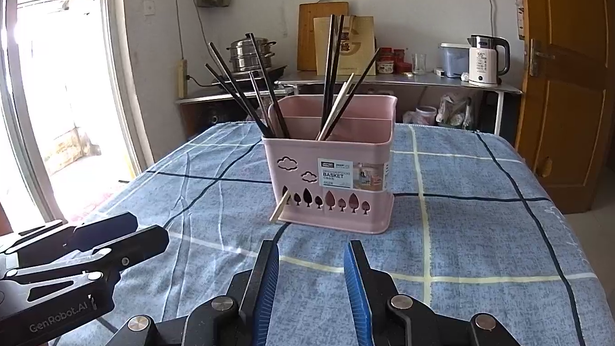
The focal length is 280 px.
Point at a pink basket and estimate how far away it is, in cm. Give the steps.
Location: (337, 180)
Opposite edges: (268, 160), (389, 164)
Apparent span = sqrt((389 - 268)**2 + (164 - 160)**2) = 121 px
Physical span ~ 13.7 cm
Distance from the camera = focal length * physical span / apparent span = 280 * 13.7 / 121 = 31.7 cm
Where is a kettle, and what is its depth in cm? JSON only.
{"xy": [484, 73], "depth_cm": 100.6}
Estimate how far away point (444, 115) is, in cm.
141.7
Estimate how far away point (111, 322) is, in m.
0.20
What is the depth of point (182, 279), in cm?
26.7
